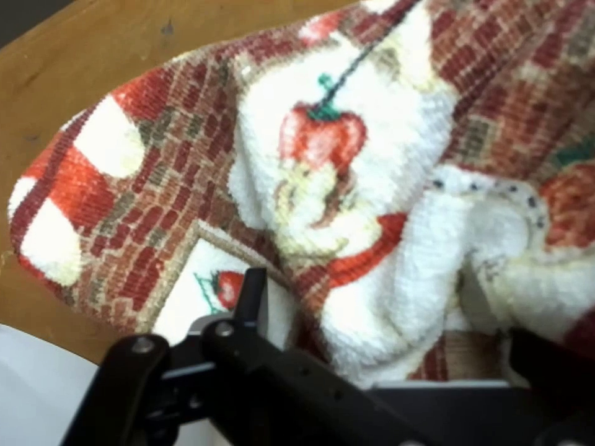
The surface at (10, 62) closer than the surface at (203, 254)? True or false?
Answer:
False.
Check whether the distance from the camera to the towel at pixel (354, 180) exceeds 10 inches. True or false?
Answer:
False.
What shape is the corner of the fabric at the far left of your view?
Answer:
The corner at the far left is rounded.
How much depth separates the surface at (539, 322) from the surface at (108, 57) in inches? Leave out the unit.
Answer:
5.1
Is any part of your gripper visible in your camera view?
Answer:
Yes, at the bottom.
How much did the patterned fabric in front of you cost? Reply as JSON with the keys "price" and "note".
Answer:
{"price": null, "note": "The photo doesn't show what the fabric cost, so I can't tell."}
